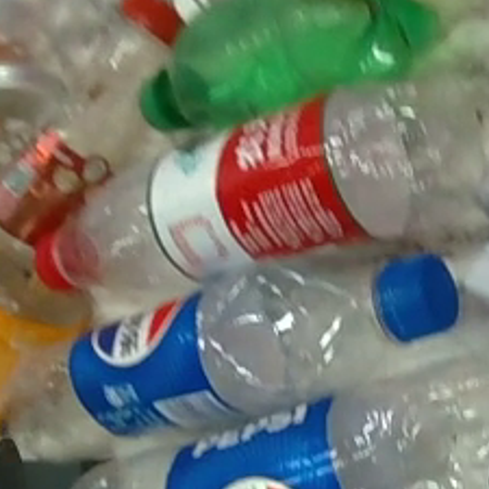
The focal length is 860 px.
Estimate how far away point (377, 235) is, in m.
0.322
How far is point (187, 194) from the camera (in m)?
0.344
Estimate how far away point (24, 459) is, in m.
0.456
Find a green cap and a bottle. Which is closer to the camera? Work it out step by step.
Green cap: pixel (161, 111), depth ~ 41.4 cm
Bottle: pixel (383, 459), depth ~ 29.7 cm
Depths: 29.7 < 41.4
Closer: bottle
